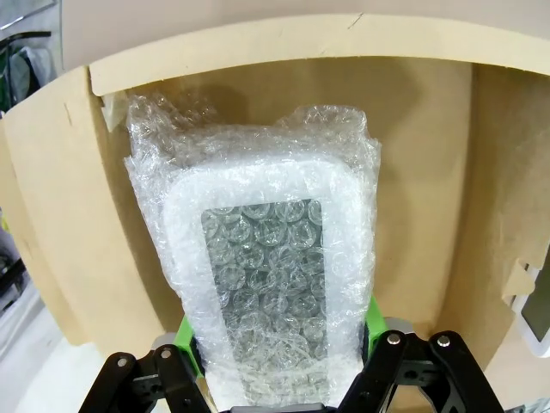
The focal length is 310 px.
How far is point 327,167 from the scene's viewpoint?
0.094 meters

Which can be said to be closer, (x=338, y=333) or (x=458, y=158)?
(x=338, y=333)

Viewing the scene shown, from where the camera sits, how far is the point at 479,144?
6.36 inches

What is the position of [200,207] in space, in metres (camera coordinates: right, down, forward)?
(-0.024, -0.001, 0.095)

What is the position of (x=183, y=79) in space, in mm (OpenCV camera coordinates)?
(-56, -79, 170)

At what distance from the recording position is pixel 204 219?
0.097 meters

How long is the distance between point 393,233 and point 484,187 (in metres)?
0.071

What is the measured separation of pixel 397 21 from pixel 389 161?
0.384 ft

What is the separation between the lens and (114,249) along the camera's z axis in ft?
0.422

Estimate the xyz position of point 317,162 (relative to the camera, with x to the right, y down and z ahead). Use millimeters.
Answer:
(12, -15, 94)

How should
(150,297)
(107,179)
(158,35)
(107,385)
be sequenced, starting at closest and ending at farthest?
(107,385)
(107,179)
(150,297)
(158,35)

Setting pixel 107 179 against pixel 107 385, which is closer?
pixel 107 385

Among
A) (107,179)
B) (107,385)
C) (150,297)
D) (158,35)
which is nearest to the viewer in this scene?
(107,385)

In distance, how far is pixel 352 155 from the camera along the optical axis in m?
0.101

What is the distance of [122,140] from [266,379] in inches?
4.53

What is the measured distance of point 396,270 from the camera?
0.220 metres

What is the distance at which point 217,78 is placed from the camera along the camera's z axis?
6.65 inches

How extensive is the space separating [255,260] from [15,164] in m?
0.218

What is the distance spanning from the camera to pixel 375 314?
0.115 m

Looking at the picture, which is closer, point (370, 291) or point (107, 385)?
point (107, 385)

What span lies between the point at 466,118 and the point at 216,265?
0.559ft

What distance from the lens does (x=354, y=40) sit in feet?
0.257

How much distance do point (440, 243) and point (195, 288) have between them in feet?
0.589
